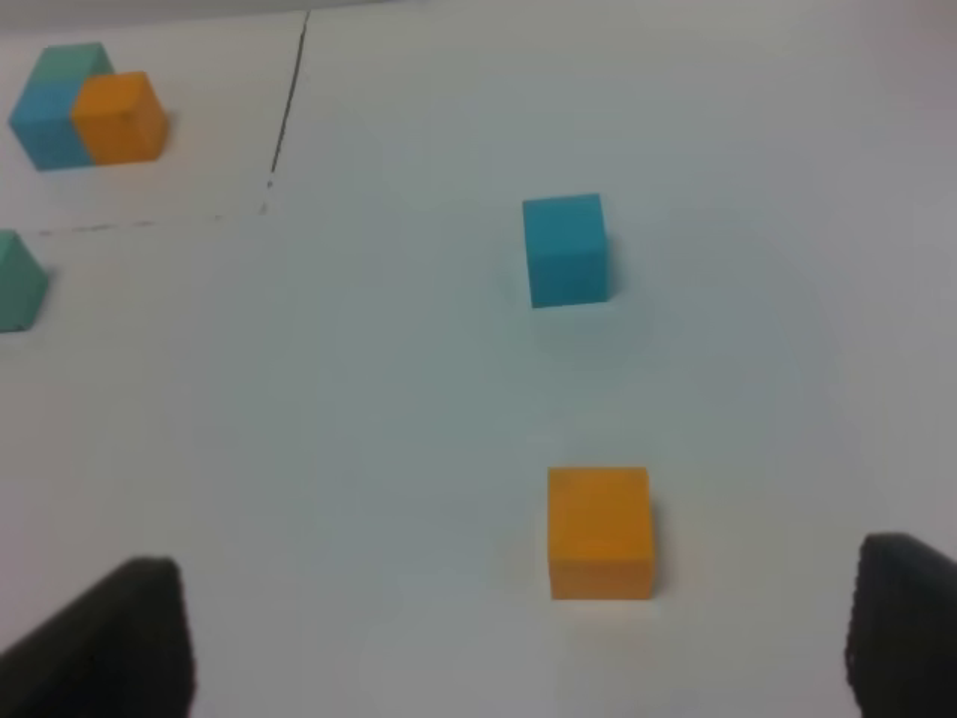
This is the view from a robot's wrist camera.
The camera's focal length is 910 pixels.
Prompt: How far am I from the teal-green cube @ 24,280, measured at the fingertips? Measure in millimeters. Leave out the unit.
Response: 436

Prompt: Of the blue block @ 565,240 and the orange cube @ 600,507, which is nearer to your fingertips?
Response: orange cube

